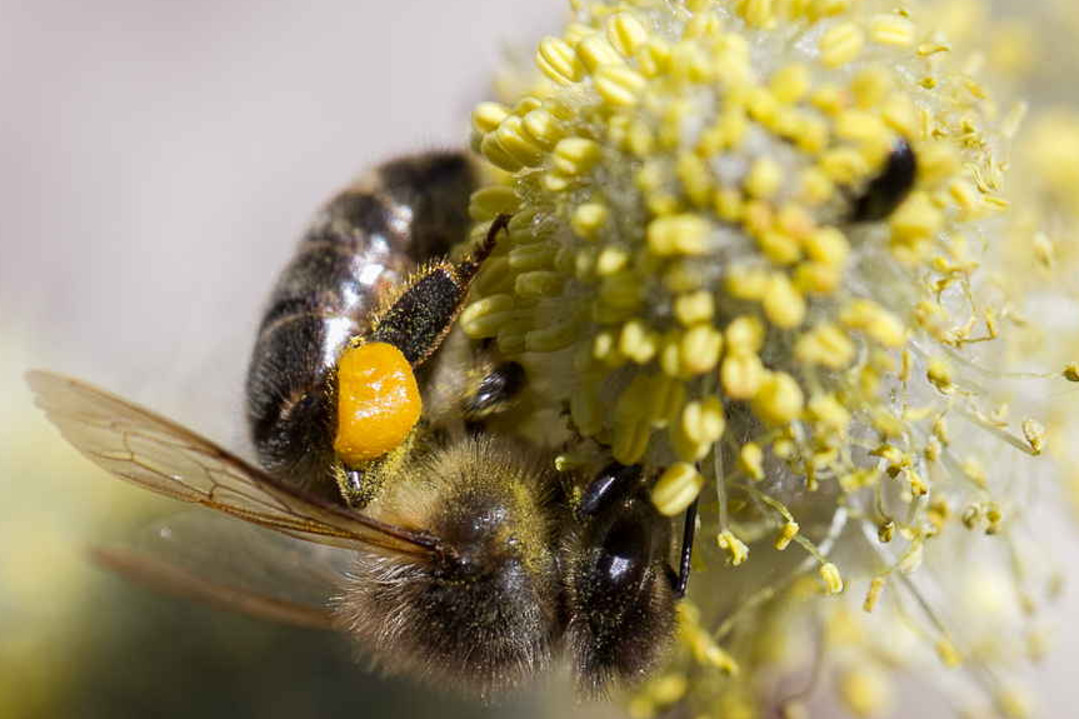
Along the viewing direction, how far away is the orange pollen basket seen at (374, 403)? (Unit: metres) 0.040
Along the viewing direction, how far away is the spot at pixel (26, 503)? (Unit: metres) 0.059
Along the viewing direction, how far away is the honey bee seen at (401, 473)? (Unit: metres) 0.041
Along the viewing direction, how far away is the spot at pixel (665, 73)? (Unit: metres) 0.038
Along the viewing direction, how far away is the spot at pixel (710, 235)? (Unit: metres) 0.037
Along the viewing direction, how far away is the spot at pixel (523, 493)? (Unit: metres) 0.040
